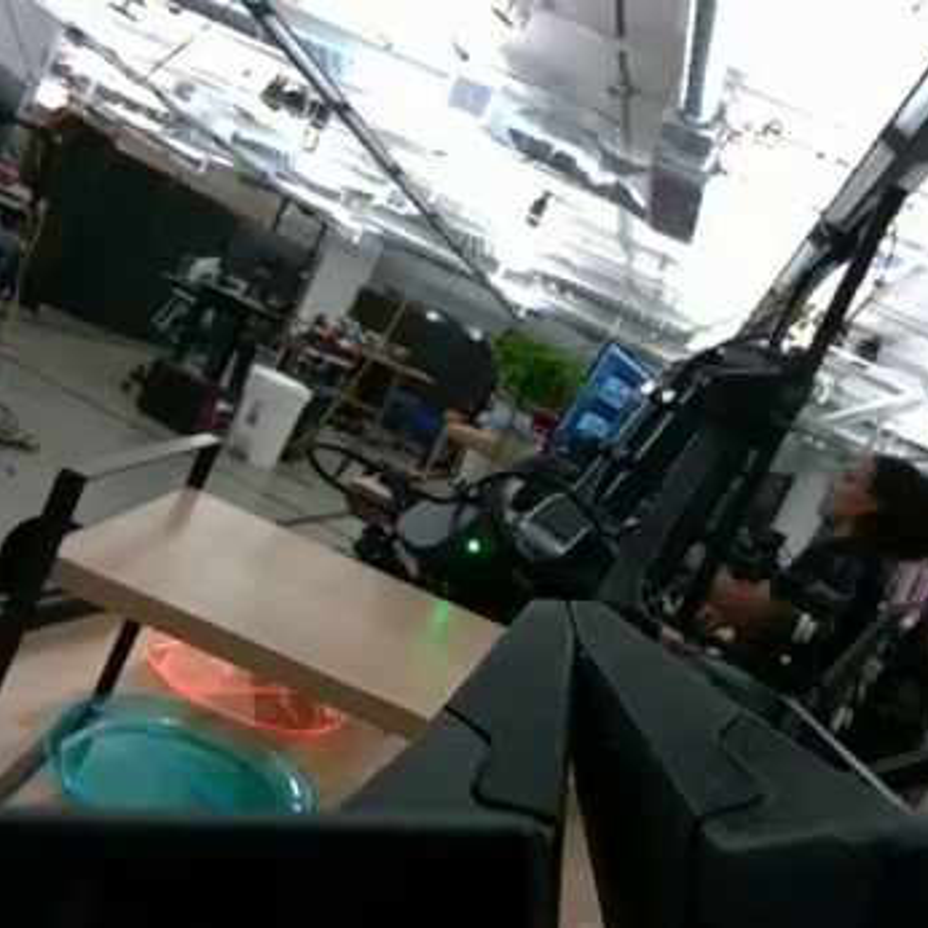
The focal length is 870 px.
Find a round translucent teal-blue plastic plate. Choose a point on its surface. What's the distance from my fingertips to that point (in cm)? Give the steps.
Where the fingertips would meet: pixel (577, 641), depth ≈ 11.0 cm
Round translucent teal-blue plastic plate: pixel (143, 752), depth ≈ 52.3 cm
Ahead = object depth - fingertip depth = 52.3 - 11.0 = 41.3 cm
Right of the fingertips ≈ -22.4 cm
Down from the fingertips ≈ 14.0 cm
Total distance = sqrt(ahead^2 + right^2 + down^2) = sqrt(41.3^2 + (-22.4)^2 + 14.0^2) = 49.0 cm
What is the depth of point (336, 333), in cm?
528.9
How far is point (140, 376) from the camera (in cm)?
536.5
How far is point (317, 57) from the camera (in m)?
5.100
